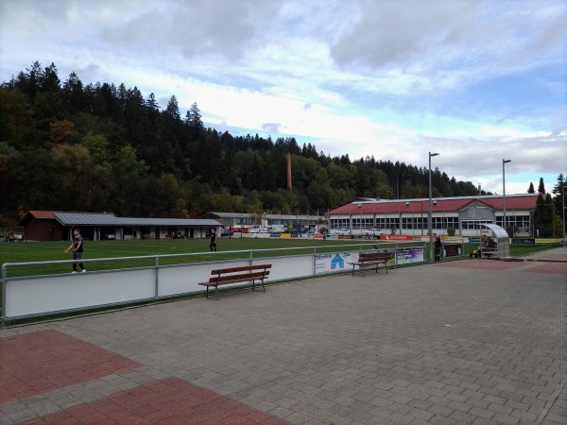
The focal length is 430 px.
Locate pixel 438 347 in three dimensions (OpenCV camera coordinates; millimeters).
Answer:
(2483, 2164, 6840)

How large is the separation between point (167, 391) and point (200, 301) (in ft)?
19.4

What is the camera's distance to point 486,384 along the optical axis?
5.21m

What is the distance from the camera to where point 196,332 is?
7684 millimetres

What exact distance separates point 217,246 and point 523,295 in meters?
31.9

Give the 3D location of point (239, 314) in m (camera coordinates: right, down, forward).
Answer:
(-0.96, 2.23, 9.27)

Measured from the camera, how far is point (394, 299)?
1133 centimetres

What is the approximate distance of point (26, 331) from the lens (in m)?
7.55

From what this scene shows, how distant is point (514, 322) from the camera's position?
8664mm

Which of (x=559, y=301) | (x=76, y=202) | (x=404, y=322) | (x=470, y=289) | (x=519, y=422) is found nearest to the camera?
(x=519, y=422)

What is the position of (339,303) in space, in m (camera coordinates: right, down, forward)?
(1.42, 2.30, 10.73)

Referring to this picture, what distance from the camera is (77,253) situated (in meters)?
15.7

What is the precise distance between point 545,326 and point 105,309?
927cm

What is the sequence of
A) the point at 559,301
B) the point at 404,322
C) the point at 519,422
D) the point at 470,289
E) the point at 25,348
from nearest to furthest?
the point at 519,422, the point at 25,348, the point at 404,322, the point at 559,301, the point at 470,289

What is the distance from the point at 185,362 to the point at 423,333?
426cm

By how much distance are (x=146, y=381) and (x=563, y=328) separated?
25.1ft

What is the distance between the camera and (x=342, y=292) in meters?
12.6

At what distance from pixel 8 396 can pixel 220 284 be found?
687cm

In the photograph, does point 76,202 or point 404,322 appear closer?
point 404,322

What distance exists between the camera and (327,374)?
5562mm

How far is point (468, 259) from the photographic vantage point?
88.7ft

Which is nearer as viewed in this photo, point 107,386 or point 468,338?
point 107,386

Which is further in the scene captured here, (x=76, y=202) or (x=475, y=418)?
(x=76, y=202)
